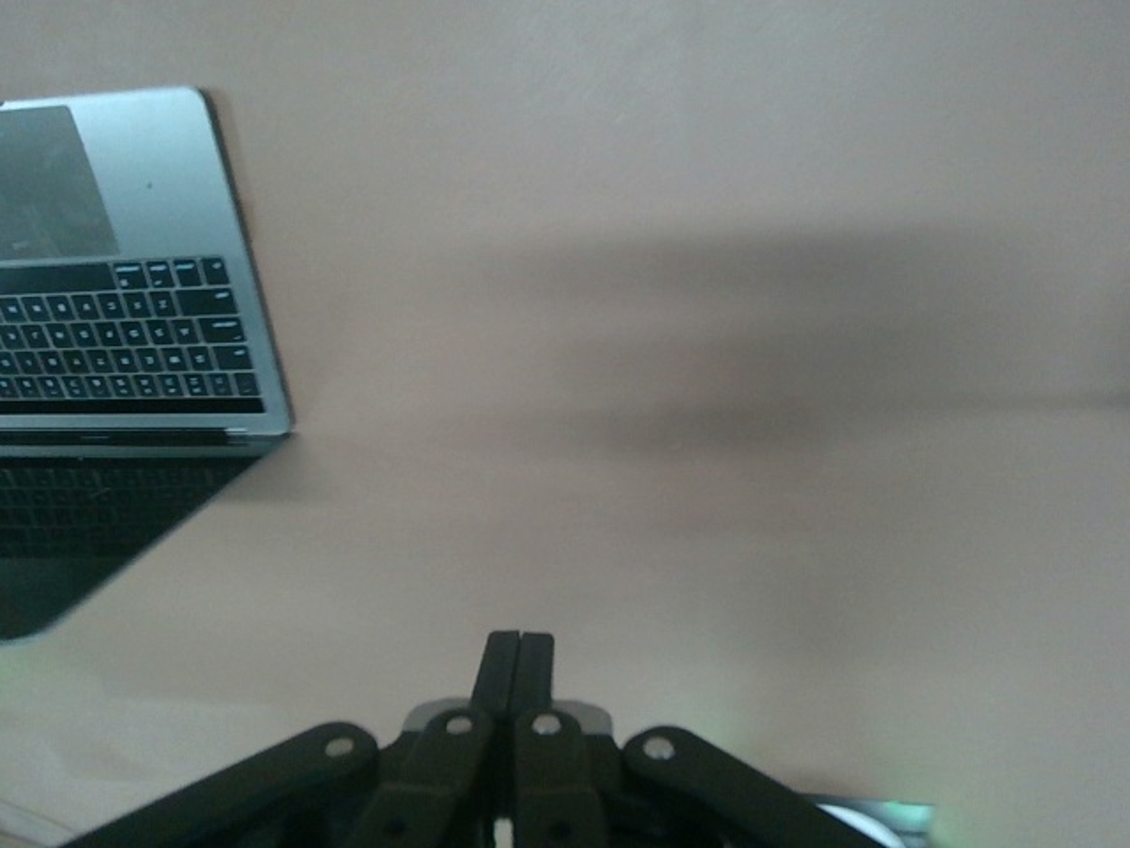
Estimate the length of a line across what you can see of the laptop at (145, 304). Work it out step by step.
True size ≈ 25.1 cm
Edges: (145, 90), (145, 548)
Size in pixels = 548 - 90 = 458 px
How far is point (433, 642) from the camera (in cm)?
52.5
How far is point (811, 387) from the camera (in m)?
0.398
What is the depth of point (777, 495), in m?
0.431
